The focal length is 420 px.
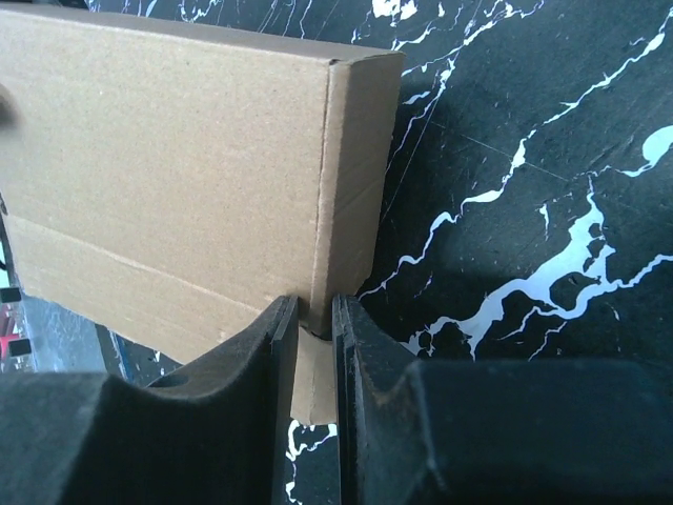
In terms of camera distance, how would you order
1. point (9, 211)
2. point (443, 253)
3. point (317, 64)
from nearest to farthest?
point (317, 64) < point (443, 253) < point (9, 211)

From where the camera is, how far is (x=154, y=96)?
137 mm

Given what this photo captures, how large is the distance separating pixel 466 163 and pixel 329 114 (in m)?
0.06

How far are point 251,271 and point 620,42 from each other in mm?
136

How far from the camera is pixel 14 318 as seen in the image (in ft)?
2.60

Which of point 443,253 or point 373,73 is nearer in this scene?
point 373,73

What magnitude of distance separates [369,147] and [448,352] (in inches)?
3.33

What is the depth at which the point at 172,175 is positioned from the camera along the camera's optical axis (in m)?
0.15

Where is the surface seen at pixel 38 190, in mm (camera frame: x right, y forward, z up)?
(-138, 189, 30)

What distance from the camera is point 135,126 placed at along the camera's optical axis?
14.7cm

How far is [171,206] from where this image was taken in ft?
0.51

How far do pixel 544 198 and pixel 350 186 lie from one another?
0.06 m

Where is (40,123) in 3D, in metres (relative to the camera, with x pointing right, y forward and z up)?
(-0.122, 0.168, 0.055)

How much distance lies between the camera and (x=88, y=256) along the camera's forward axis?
7.56 inches

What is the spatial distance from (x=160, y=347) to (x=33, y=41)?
5.29 inches

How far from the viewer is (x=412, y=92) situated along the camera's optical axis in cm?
16.6

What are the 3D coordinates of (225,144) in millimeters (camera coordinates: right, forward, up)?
(-36, 133, 36)

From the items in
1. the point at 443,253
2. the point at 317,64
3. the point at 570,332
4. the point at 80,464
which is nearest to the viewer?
the point at 80,464

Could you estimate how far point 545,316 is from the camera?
13.7 cm

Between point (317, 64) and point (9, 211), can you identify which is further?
point (9, 211)

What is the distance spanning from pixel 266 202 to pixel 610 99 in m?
0.11

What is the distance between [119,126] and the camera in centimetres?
15.0

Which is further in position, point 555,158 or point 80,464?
point 555,158
